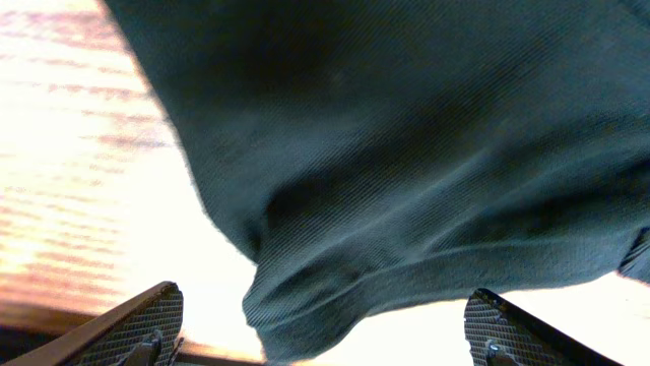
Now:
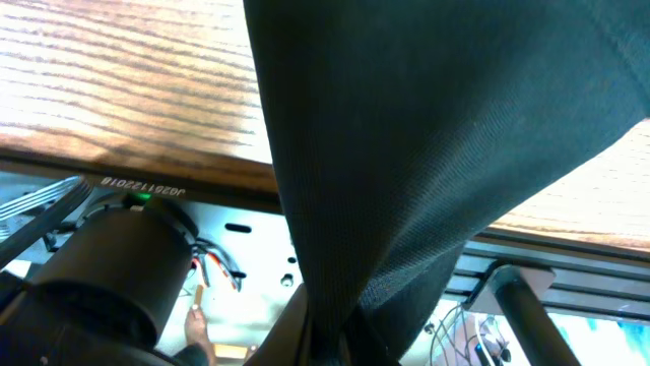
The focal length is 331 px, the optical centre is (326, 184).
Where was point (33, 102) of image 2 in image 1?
out of view
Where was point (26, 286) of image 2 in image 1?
on the gripper
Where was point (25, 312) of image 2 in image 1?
on the gripper
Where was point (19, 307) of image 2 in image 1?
on the gripper
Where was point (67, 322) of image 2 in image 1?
on the gripper
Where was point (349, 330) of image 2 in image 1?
on the gripper
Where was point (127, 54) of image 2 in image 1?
out of view
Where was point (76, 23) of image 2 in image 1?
out of view
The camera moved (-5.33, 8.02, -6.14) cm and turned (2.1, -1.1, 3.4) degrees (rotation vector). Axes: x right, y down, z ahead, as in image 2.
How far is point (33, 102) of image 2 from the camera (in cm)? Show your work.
Match in image 1: out of view, so can't triangulate
Depth by eye ≈ 18.0 cm
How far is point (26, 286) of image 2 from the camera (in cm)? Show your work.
Match in image 1: it moves with the camera, so can't triangulate
Depth by eye ≈ 10.8 cm
